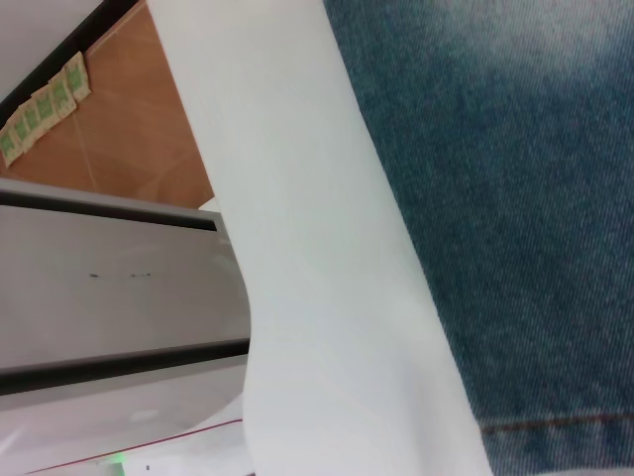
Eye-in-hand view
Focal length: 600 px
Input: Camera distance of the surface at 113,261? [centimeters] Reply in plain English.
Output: 52.4 centimetres or so.
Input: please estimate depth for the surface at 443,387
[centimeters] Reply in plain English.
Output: It's roughly 20.2 centimetres from the lens.
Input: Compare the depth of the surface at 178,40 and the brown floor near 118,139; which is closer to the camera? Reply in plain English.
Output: Pretty sure it's the surface at 178,40.
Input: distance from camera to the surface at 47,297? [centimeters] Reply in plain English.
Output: It's about 45.0 centimetres away.
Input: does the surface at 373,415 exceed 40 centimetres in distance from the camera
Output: No
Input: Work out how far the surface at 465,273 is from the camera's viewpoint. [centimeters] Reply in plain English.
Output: Approximately 20.1 centimetres.
